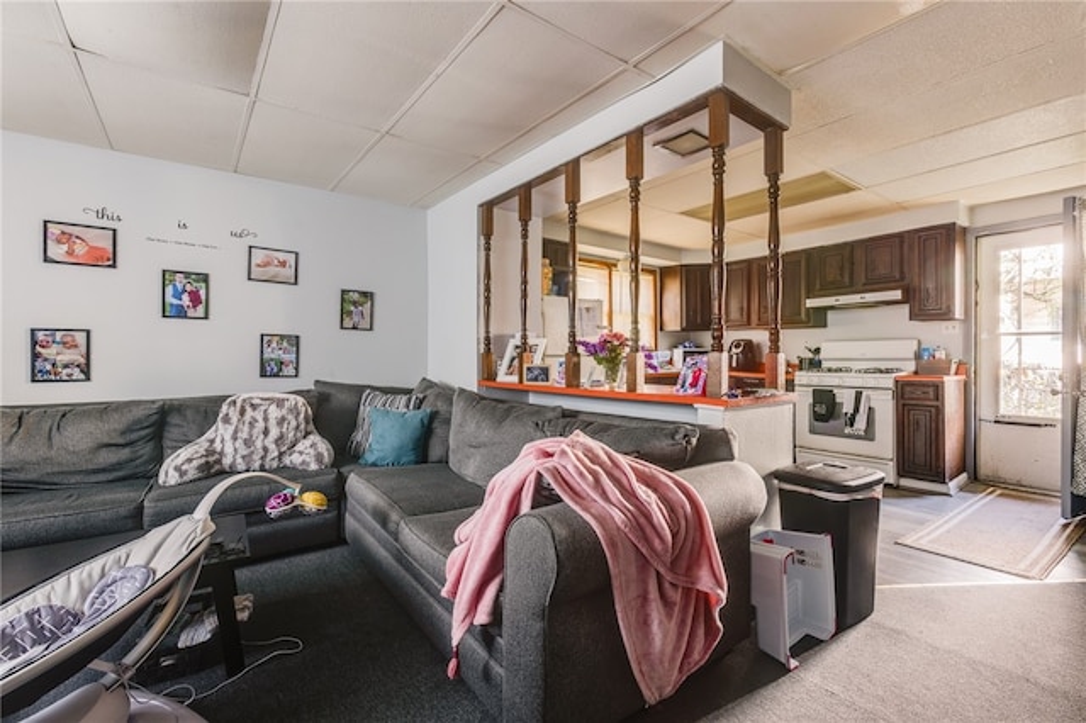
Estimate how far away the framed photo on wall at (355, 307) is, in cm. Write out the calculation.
Endpoints: (357, 289), (357, 331)
Real size ≈ 35.4 cm
Size in the image = 331 - 289 = 42 px
Focal length ≈ 490 px
Depth = focal length * real size / size in the image = 490 * 35.4 / 42 = 413.0 cm
